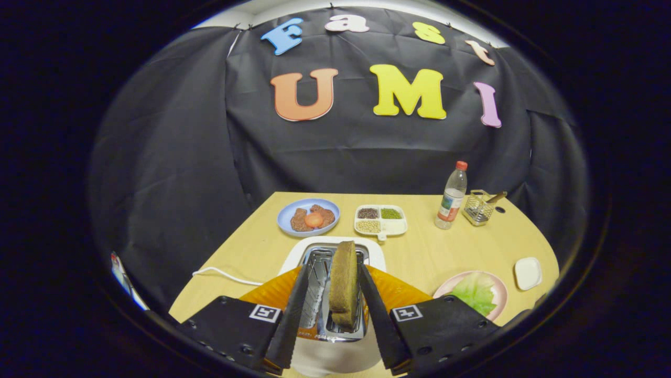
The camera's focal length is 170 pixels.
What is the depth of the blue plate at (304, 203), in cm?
52.6
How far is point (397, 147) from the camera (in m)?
0.690
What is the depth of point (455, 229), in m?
0.436
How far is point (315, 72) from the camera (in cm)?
56.7
